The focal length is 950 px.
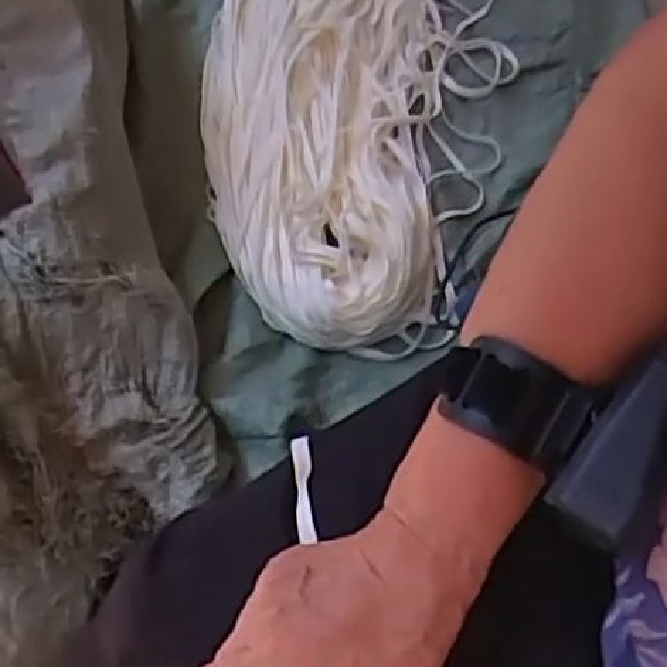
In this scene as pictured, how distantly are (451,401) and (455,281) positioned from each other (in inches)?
19.31

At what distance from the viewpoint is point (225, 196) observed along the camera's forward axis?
34.36 inches

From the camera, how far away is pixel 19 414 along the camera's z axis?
2.150 feet

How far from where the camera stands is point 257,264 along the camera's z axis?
2.826ft

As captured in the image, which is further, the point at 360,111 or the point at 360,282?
the point at 360,111

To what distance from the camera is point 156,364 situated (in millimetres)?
769

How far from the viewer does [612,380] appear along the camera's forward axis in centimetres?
36.0

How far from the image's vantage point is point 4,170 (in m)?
0.772

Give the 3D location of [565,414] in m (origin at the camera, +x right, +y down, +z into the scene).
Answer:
(0.087, 0.030, 0.352)

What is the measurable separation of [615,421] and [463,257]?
0.523 m

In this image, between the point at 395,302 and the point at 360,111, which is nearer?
the point at 395,302

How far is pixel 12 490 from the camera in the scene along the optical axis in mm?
677

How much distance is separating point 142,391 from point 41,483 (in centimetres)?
11.0

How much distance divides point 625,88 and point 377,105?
586 mm

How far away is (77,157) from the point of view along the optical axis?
75.2 centimetres

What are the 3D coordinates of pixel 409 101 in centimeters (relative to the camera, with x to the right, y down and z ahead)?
(7.4, -22.5, 92.2)

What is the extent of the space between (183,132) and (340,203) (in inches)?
8.16

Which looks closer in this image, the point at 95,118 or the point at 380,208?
the point at 95,118

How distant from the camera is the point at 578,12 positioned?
953 mm

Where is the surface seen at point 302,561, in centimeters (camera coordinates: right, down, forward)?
(-1.3, 9.4, 38.8)

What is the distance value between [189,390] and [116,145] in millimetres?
206
